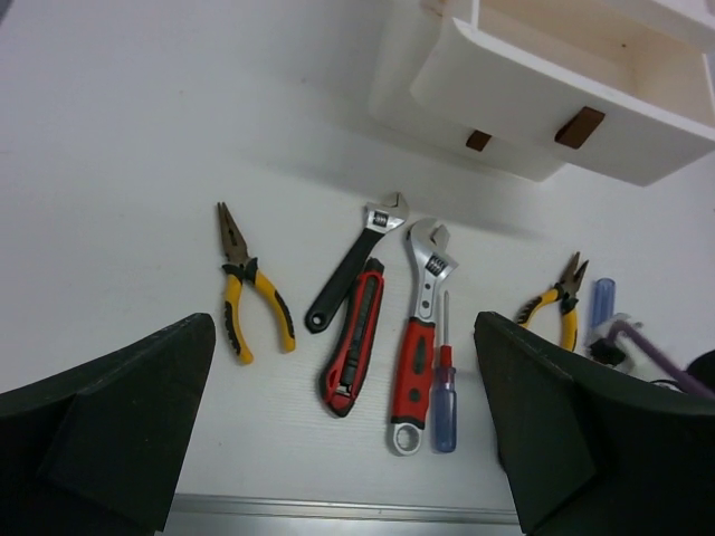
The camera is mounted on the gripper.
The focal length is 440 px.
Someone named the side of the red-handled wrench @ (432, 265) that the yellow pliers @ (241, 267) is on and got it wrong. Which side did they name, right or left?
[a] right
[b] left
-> [a] right
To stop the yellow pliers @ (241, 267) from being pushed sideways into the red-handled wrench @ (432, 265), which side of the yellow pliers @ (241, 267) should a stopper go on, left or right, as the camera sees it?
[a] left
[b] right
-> [b] right
